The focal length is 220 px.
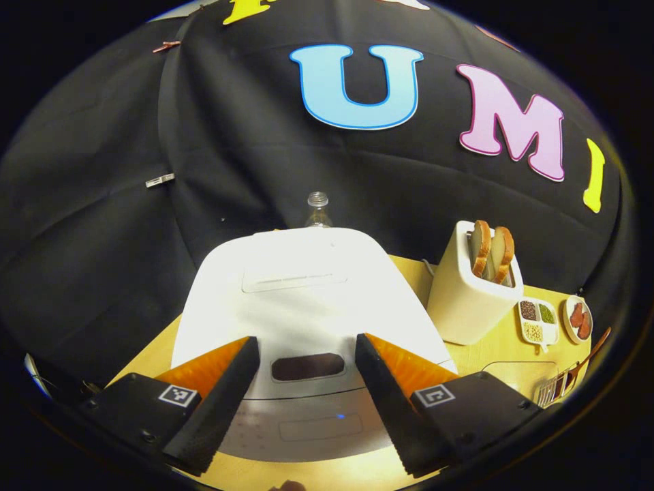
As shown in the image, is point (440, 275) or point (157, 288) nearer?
point (440, 275)

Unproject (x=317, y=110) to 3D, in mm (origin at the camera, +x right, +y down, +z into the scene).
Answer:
(-13, -362, 422)

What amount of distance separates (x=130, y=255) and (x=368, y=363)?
0.78m

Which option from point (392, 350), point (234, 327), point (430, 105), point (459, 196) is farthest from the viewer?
point (459, 196)

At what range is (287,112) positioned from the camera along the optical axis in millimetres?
441

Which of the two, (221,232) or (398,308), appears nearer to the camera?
(398,308)

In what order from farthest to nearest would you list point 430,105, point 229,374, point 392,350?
point 430,105 > point 392,350 > point 229,374

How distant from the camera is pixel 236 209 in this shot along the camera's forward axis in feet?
2.10

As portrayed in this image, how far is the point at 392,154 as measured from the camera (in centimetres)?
44.3

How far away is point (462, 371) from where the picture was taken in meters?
0.26

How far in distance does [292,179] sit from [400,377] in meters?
0.54

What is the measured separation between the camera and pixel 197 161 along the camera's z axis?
55.9 centimetres

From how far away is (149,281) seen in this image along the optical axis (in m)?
0.58

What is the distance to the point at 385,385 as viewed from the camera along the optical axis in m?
0.09

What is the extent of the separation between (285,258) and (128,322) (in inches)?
30.94

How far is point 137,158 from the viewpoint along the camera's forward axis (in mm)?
440

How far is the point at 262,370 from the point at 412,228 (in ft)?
1.62

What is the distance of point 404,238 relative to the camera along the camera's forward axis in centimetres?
54.1

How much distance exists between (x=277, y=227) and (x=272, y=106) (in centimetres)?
40.1

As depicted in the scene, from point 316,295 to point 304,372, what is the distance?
83 mm

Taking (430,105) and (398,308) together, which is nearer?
(398,308)

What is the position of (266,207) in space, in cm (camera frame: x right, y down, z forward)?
(-17.8, -12.8, 61.5)

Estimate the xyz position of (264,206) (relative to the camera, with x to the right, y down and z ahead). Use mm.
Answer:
(-182, -132, 614)
